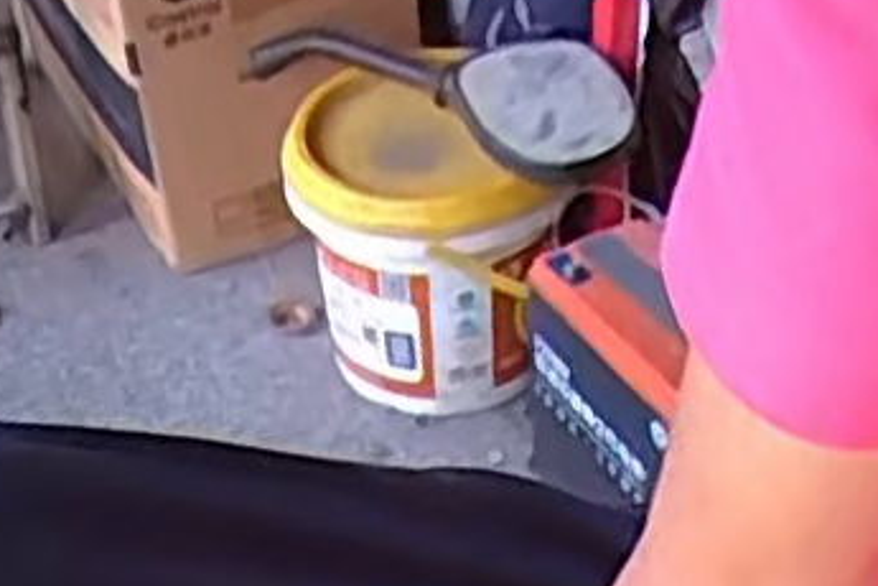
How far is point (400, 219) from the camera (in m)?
0.920
